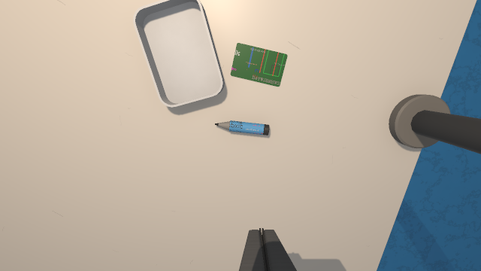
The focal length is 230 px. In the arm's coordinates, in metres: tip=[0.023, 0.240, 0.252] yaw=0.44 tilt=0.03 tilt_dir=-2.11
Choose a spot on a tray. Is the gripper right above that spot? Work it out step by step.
Tray: pixel (179, 50)
Where the gripper would land: (251, 134)
Error right in the picture ≈ -0.119 m
Error up in the picture ≈ 0.143 m
Picture right, in the arm's axes = (cos(yaw), sin(yaw)) = (cos(0.44), sin(0.44)) = (0.905, 0.426)
Picture up, in the arm's axes = (-sin(yaw), cos(yaw)) = (-0.426, 0.905)
Move = error right × picture right + error up × picture up = -0.119 × (0.905, 0.426) + 0.143 × (-0.426, 0.905) = (-0.169, 0.079) m
Goal = tip + move = (0.023, 0.240) + (-0.169, 0.079) = (-0.146, 0.319) m
Length of the move = √((-0.169)² + 0.079²) = 0.187 m
Lined up (within 0.02 m)? 0.187 ≥ 0.02, so no
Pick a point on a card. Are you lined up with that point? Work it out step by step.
Card: pixel (258, 65)
Where the gripper would land: (251, 134)
Error right in the picture ≈ 0.013 m
Error up in the picture ≈ 0.119 m
Picture right, in the arm's axes = (cos(yaw), sin(yaw)) = (cos(0.44), sin(0.44)) = (0.905, 0.426)
Picture up, in the arm's axes = (-sin(yaw), cos(yaw)) = (-0.426, 0.905)
Move = error right × picture right + error up × picture up = 0.013 × (0.905, 0.426) + 0.119 × (-0.426, 0.905) = (-0.039, 0.113) m
Goal = tip + move = (0.023, 0.240) + (-0.039, 0.113) = (-0.016, 0.353) m
Length of the move = √((-0.039)² + 0.113²) = 0.120 m
Lined up (within 0.02 m)? 0.120 ≥ 0.02, so no
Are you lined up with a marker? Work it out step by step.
Marker: pixel (245, 127)
Where the gripper would land: (251, 134)
Error right in the picture ≈ -0.011 m
Error up in the picture ≈ 0.016 m
Picture right, in the arm's axes = (cos(yaw), sin(yaw)) = (cos(0.44), sin(0.44)) = (0.905, 0.426)
Picture up, in the arm's axes = (-sin(yaw), cos(yaw)) = (-0.426, 0.905)
Move = error right × picture right + error up × picture up = -0.011 × (0.905, 0.426) + 0.016 × (-0.426, 0.905) = (-0.017, 0.010) m
Goal = tip + move = (0.023, 0.240) + (-0.017, 0.010) = (0.006, 0.250) m
Length of the move = √((-0.017)² + 0.010²) = 0.01972 m
Lined up (within 0.02 m)? 0.01972 < 0.02, so yes
